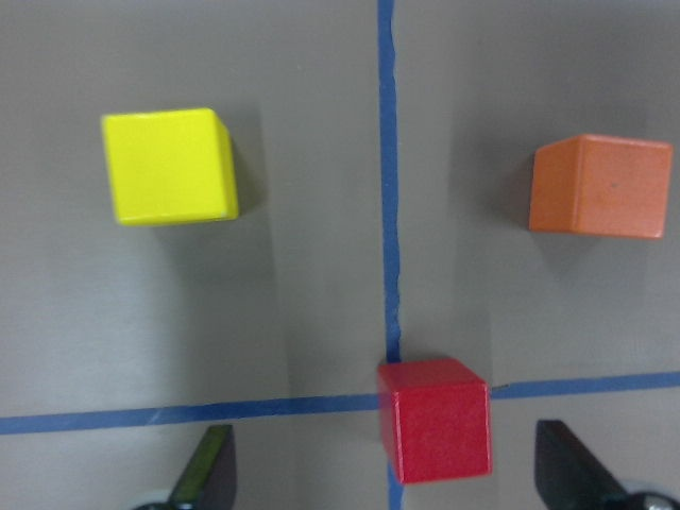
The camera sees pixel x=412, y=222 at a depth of 28.2 cm.
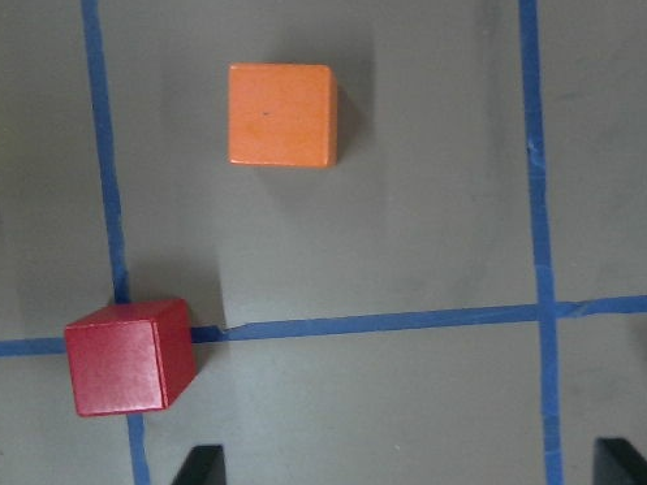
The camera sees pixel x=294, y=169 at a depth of 34.2 cm.
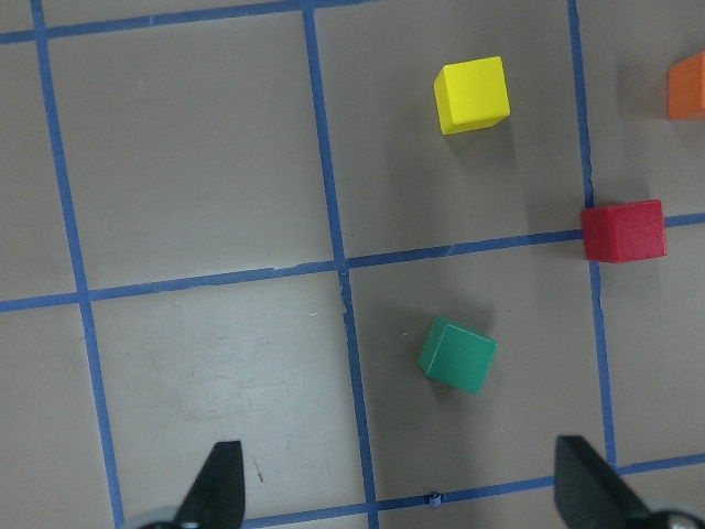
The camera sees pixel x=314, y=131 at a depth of 46.6 cm.
